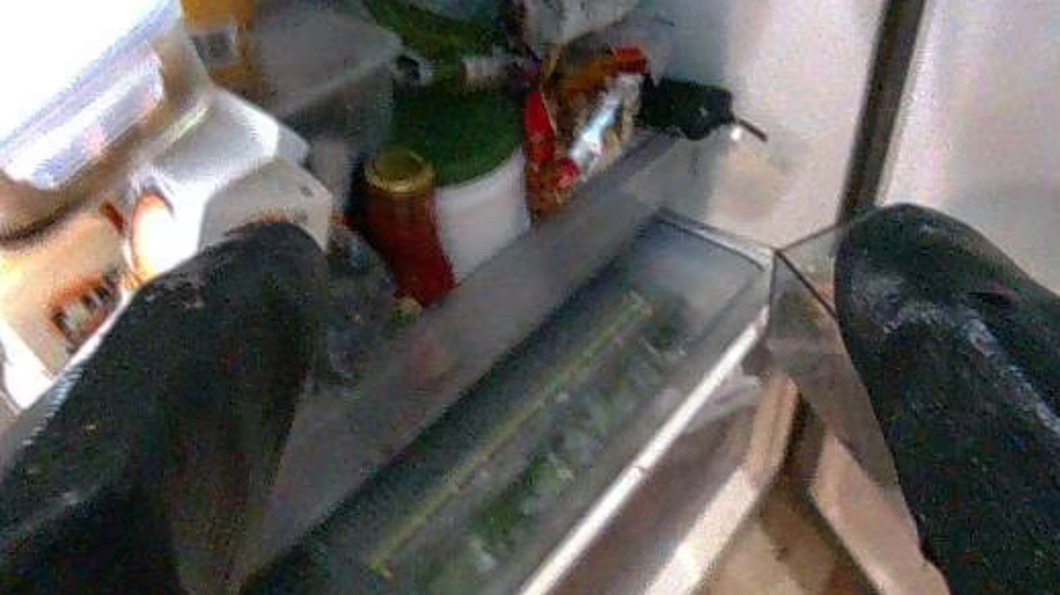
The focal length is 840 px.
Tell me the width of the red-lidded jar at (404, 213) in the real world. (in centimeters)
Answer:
4.1 cm.
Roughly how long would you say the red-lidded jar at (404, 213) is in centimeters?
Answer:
9.1 cm.
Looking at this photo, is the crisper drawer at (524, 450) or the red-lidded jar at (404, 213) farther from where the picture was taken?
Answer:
The crisper drawer.
